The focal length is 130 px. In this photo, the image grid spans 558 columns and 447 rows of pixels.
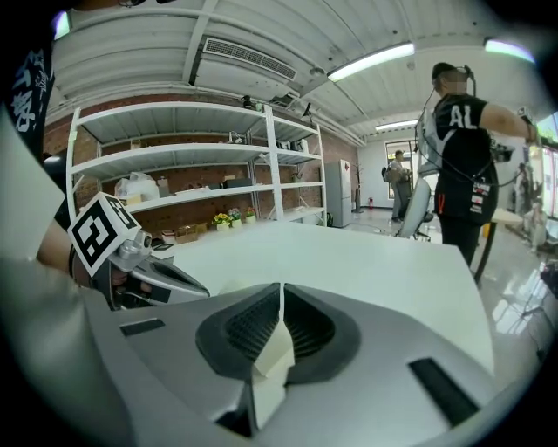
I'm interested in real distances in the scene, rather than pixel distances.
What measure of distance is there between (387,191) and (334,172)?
3038 mm

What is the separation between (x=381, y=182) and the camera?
13.381 ft

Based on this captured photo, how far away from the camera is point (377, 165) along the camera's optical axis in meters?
4.015

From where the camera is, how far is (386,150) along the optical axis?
362.8 cm

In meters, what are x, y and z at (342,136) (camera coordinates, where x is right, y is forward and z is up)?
(1.980, 3.543, 2.697)

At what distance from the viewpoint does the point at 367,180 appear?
4.448 meters

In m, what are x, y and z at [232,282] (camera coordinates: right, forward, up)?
(-0.107, 0.273, -0.137)

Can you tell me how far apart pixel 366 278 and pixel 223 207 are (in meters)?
1.836

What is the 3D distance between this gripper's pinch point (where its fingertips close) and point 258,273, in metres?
0.213

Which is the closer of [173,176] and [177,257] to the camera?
[177,257]

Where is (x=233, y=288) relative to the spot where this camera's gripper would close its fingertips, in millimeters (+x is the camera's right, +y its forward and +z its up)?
(-90, 145, -87)

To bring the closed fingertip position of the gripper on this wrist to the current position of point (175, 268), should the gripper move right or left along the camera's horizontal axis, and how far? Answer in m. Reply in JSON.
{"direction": "left", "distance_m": 0.158}

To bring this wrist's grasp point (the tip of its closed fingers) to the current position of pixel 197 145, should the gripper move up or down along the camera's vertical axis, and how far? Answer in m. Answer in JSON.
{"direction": "up", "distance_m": 0.707}

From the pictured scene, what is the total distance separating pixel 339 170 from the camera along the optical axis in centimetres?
259.7

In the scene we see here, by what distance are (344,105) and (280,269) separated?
3.847 m

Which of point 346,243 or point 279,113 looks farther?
point 279,113

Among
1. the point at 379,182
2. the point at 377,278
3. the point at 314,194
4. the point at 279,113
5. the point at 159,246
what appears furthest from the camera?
the point at 379,182

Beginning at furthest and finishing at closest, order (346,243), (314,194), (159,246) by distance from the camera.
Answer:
(314,194) > (159,246) > (346,243)

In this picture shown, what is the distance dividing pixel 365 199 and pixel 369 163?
4.579ft

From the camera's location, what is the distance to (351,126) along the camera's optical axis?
3292 millimetres

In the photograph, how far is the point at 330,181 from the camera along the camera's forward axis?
282.6 centimetres

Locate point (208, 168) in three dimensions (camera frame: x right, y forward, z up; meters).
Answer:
(-0.947, 1.574, 0.717)

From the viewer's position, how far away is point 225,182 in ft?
3.966

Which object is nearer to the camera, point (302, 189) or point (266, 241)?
point (266, 241)

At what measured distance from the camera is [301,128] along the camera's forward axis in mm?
1696

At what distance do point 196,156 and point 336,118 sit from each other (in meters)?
3.816

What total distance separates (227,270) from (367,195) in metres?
5.682
